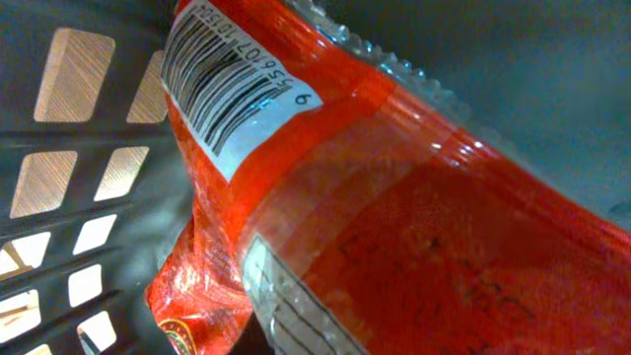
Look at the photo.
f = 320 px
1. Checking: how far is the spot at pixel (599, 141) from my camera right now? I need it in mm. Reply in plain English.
The distance from the camera to the spot at pixel (599, 141) is 77 mm.
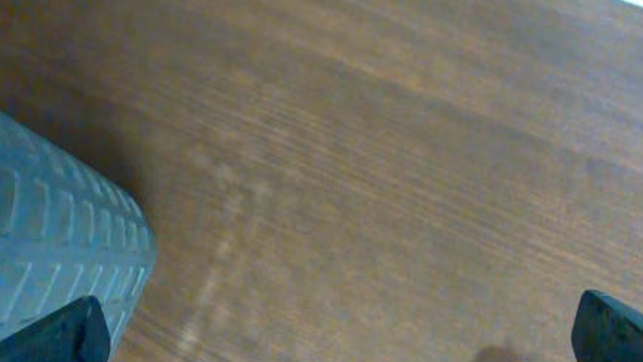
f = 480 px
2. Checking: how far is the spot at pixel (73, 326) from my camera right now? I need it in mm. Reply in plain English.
The distance from the camera to the spot at pixel (73, 326) is 90 mm.
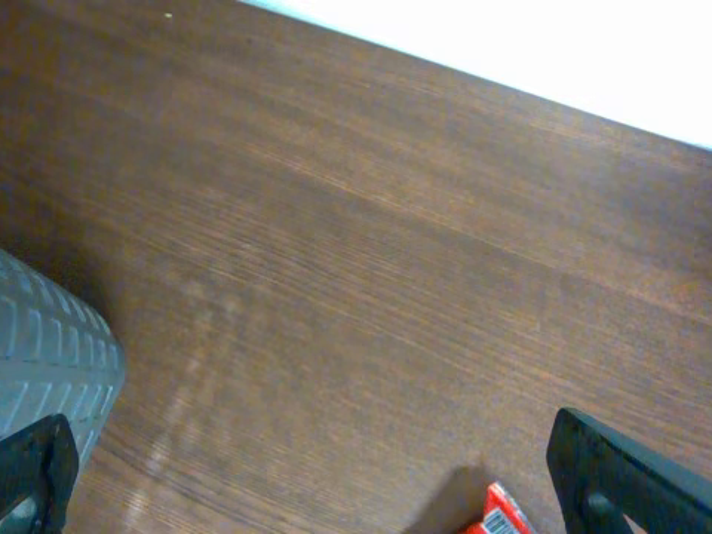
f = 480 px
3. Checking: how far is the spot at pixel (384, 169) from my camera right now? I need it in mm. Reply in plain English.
The distance from the camera to the spot at pixel (384, 169) is 421 mm.
